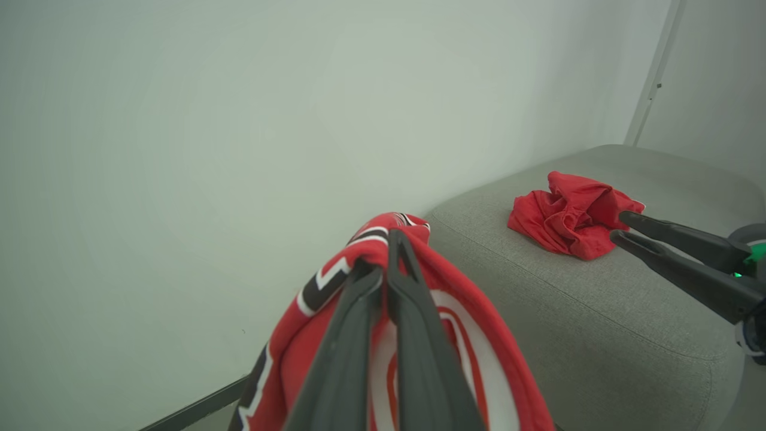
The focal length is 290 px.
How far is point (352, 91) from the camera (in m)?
0.478
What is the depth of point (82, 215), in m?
0.332
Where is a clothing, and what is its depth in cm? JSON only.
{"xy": [565, 217], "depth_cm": 45.0}
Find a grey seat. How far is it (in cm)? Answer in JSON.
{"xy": [631, 351], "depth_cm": 37.1}
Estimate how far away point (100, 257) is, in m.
0.361
